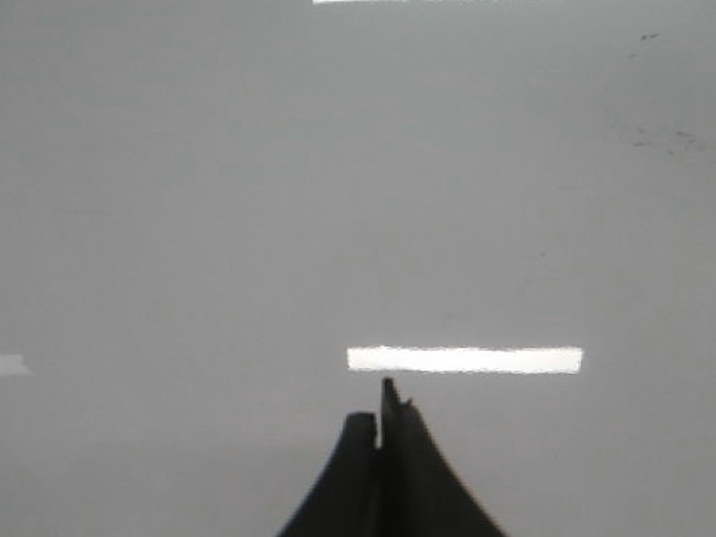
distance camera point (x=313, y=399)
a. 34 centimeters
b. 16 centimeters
a
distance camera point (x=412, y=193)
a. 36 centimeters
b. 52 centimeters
a
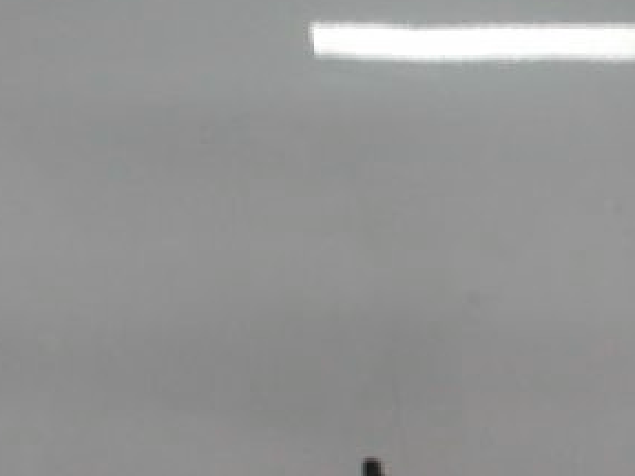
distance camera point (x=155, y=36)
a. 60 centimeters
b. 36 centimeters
b
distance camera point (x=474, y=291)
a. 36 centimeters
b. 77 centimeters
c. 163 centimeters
a
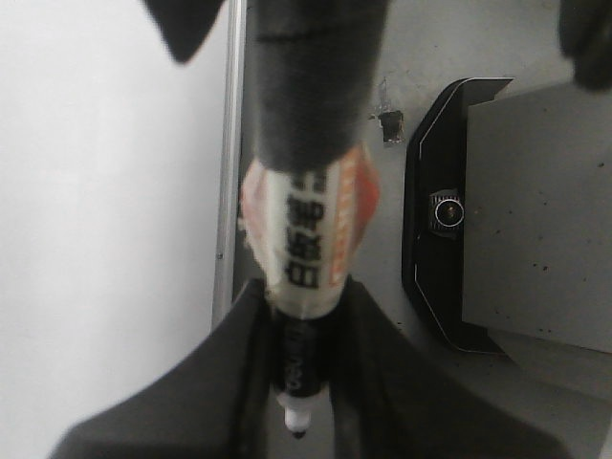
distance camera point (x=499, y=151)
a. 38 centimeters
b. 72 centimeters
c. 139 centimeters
b
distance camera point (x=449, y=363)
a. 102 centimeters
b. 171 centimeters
a
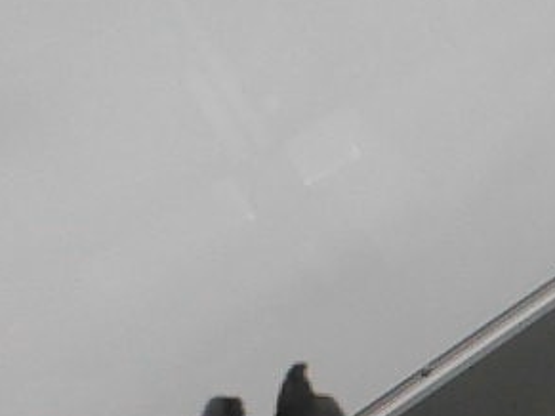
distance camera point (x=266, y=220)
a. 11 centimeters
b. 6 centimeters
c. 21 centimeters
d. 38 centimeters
d
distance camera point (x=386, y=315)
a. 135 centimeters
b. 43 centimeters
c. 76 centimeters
b
